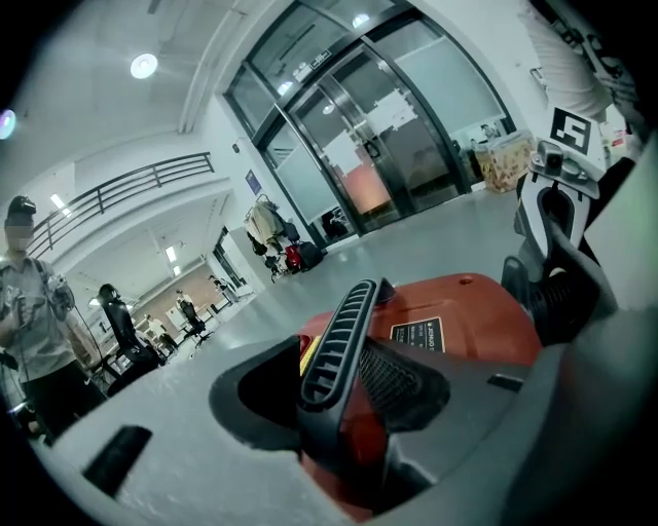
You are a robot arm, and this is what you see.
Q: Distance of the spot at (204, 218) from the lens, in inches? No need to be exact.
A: 142 inches.
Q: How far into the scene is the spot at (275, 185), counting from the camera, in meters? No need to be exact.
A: 2.71 meters.
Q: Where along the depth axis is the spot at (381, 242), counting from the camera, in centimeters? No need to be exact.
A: 179 centimeters.
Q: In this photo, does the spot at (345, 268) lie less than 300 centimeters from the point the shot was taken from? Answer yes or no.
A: Yes.
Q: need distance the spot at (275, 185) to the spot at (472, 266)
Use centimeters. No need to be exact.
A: 311 centimeters.
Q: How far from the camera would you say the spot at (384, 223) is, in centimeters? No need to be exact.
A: 232 centimeters.
